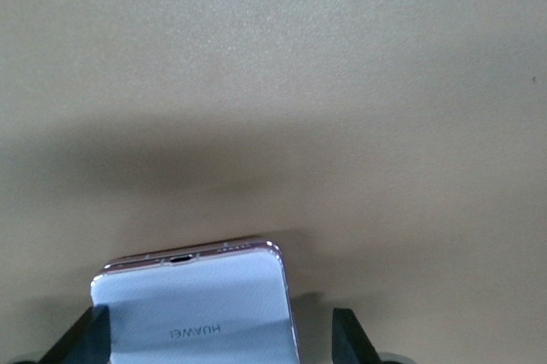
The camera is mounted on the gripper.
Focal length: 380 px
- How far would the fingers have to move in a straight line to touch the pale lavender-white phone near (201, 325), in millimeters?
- 20 millimeters
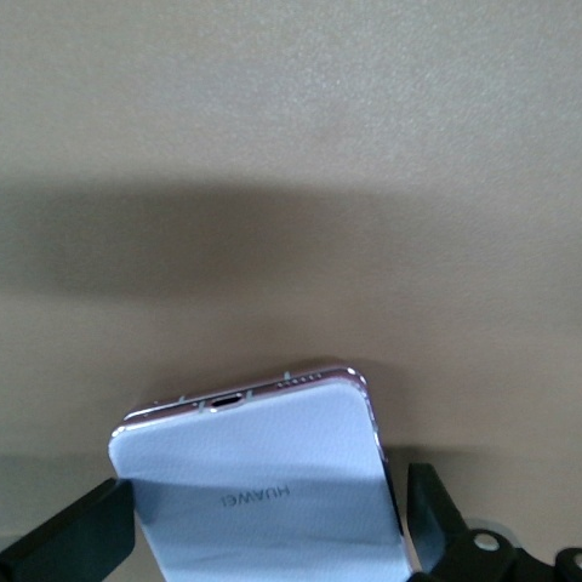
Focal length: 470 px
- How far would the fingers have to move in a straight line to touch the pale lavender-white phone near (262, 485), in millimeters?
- 31 millimeters
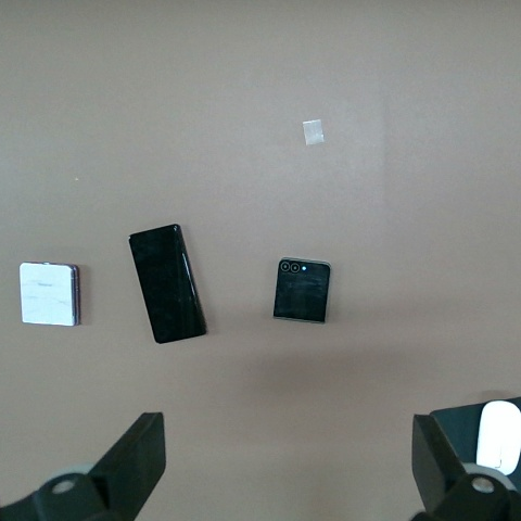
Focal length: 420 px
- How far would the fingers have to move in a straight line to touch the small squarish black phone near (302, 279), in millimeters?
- 415 millimeters
